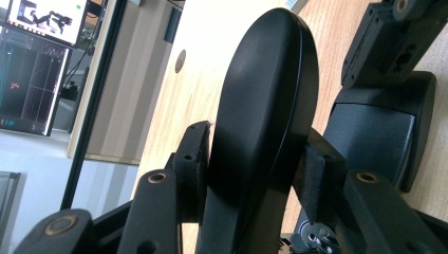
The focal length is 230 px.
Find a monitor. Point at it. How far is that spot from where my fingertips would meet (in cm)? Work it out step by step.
Where the fingertips would meet: at (244, 141), depth ~ 11.4 cm
Monitor: at (33, 57), depth ~ 144.1 cm
Ahead = object depth - fingertip depth = 144.1 - 11.4 = 132.7 cm
Right of the fingertips ~ -122.1 cm
Down from the fingertips ~ -44.4 cm
Straight-line distance = sqrt(ahead**2 + right**2 + down**2) = sqrt(132.7**2 + (-122.1)**2 + (-44.4)**2) = 185.7 cm
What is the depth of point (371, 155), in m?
0.125
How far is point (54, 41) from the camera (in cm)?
148.0
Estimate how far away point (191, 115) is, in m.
0.360
